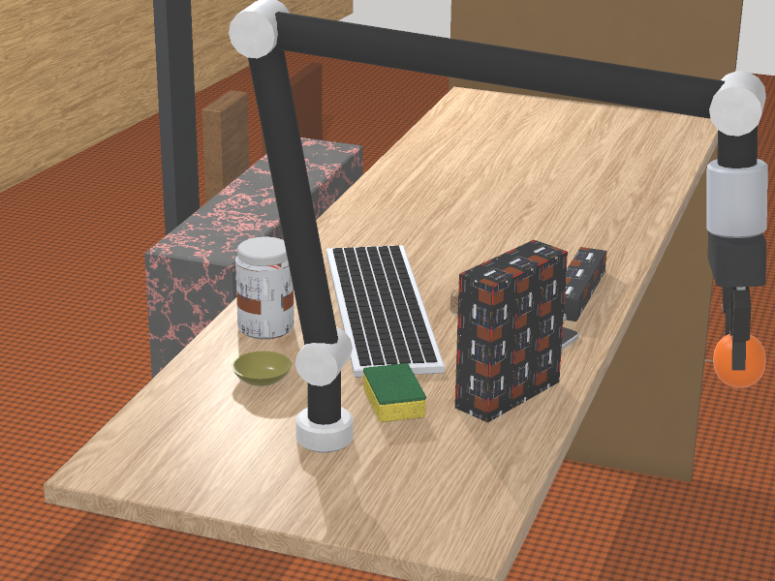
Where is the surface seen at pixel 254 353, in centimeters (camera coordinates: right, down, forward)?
(-19.1, 9.1, 227.7)

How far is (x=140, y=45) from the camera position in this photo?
585.1 centimetres

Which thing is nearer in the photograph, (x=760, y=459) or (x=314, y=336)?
(x=314, y=336)

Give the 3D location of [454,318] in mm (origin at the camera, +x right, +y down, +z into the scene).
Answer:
(103, 42, 2440)

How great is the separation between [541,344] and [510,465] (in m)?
0.212

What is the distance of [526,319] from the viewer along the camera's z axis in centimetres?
214.2

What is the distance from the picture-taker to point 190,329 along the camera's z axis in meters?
3.293

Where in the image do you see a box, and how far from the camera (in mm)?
(510, 329), 2120 mm

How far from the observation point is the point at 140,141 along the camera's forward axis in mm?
5742

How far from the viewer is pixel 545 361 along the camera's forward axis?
2.211 meters

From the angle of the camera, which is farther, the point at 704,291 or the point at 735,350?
the point at 704,291

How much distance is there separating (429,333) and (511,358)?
24.2cm

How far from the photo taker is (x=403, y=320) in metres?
2.393

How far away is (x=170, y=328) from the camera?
3.308 metres

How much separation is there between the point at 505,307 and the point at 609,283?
1.671ft

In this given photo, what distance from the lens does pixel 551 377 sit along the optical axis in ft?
7.332

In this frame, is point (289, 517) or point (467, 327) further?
point (467, 327)

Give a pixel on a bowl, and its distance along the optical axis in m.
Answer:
(262, 367), 2.274 m

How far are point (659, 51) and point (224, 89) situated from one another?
3.251 m
